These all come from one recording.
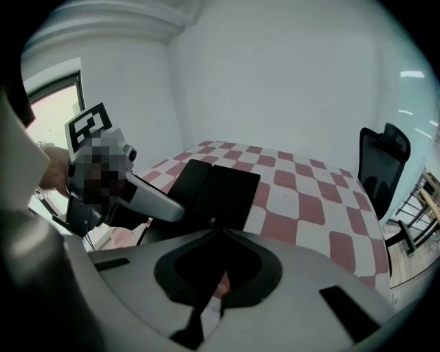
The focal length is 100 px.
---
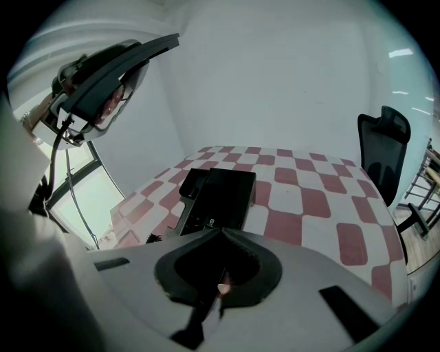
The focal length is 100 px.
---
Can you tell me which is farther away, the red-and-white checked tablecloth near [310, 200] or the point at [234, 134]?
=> The point at [234, 134]
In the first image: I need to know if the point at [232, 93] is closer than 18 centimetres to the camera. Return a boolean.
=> False
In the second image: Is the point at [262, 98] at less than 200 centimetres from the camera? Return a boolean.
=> True
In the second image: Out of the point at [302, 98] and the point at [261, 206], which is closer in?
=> The point at [261, 206]
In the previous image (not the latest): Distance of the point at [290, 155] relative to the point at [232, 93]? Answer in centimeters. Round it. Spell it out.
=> Thirty-nine centimetres
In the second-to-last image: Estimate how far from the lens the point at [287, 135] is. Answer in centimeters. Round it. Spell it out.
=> Thirty-eight centimetres
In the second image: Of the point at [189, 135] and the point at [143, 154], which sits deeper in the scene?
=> The point at [189, 135]
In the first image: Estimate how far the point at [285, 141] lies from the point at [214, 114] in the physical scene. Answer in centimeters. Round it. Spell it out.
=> Thirty-nine centimetres
